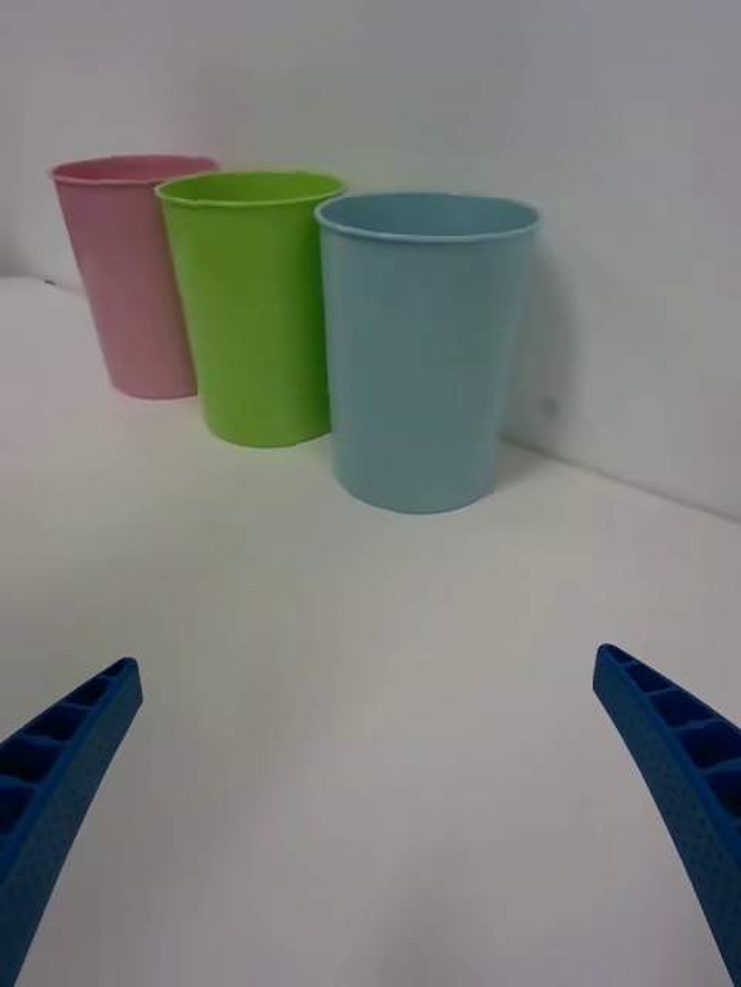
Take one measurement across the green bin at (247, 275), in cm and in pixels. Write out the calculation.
Physical size ≈ 26.5 cm
Opposite edges: (250, 173), (250, 444)
Size in pixels = 444 − 173 = 271 px
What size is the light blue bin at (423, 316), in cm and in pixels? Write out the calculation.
Physical size ≈ 26.4 cm
Opposite edges: (427, 193), (427, 511)
Size in pixels = 511 − 193 = 318 px
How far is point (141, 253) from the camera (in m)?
0.575
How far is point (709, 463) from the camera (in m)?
0.498
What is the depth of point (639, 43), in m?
0.397
